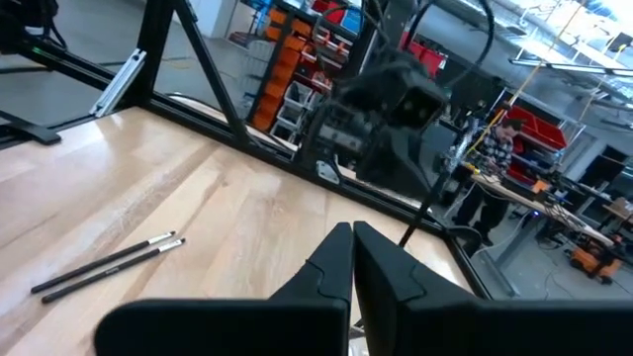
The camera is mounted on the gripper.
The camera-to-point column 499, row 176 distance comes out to two hundred fifty-three centimetres.
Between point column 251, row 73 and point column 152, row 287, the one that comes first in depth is point column 152, row 287.
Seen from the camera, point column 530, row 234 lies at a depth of two hundred sixty-six centimetres.
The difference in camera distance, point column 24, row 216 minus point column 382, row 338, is twenty-four centimetres.
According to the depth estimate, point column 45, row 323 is twenty-four centimetres from the camera.
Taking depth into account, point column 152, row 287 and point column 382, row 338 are thirty centimetres apart.
